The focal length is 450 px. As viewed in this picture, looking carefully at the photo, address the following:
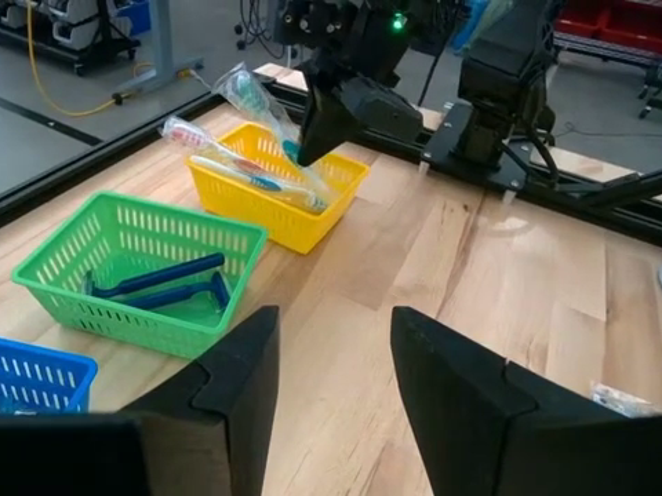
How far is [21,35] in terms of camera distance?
270.9 centimetres

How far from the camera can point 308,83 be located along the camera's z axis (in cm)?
36.9

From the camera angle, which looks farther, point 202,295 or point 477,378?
point 202,295

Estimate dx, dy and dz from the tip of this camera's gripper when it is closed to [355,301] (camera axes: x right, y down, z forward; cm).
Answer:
(1.8, 2.6, 28.1)

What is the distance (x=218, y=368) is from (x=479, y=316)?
0.363 m

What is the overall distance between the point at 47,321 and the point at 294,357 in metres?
0.191

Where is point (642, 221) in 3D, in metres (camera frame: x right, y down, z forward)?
(0.350, -0.030, 0.529)

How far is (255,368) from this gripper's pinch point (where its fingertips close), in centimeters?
3.7

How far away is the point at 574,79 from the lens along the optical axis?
381.9 cm

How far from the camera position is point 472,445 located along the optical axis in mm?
69

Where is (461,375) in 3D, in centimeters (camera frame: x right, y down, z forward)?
(2.0, 2.0, 7.1)

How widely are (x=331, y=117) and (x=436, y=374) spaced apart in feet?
1.023

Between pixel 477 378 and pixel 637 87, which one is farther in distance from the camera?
pixel 637 87

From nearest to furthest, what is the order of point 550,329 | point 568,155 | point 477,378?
1. point 477,378
2. point 550,329
3. point 568,155

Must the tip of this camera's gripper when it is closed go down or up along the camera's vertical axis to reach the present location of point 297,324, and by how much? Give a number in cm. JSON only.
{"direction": "down", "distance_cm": 4.2}

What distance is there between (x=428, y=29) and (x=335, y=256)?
0.206m

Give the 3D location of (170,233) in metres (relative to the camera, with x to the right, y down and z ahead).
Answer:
(-0.137, -0.012, 0.372)

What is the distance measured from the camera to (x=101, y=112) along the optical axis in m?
2.351

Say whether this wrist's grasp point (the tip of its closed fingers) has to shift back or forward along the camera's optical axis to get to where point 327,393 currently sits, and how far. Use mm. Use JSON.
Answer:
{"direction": "forward", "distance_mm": 208}

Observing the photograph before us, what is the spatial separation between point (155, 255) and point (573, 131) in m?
3.217

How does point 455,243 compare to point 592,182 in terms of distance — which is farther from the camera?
point 592,182

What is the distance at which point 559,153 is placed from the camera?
2.216ft

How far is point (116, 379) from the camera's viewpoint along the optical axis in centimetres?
29.9

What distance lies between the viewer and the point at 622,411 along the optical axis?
1.129ft

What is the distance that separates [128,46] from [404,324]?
11.236 ft

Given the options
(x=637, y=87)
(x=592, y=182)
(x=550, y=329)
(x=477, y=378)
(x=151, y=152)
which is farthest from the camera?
(x=637, y=87)

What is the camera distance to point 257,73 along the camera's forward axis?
711mm
